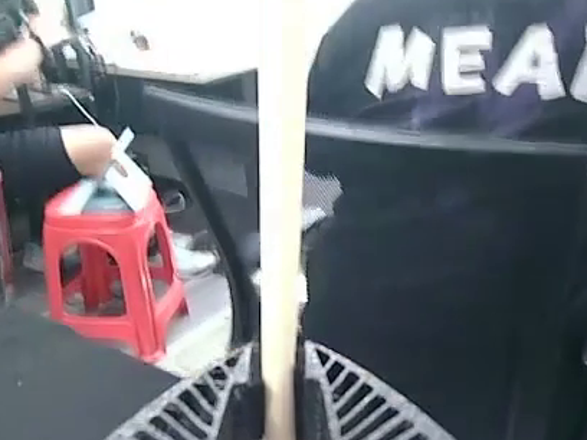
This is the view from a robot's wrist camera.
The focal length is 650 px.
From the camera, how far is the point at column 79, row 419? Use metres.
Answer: Its depth is about 0.522 metres.
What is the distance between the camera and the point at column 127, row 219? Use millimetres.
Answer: The depth is 1312 millimetres.
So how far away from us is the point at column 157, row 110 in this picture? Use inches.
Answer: I'd say 26.5 inches.
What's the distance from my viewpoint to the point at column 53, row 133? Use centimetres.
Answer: The depth is 144.7 centimetres.
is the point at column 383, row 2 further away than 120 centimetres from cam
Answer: no
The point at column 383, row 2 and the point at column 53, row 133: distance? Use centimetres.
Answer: My estimate is 101.2 centimetres.
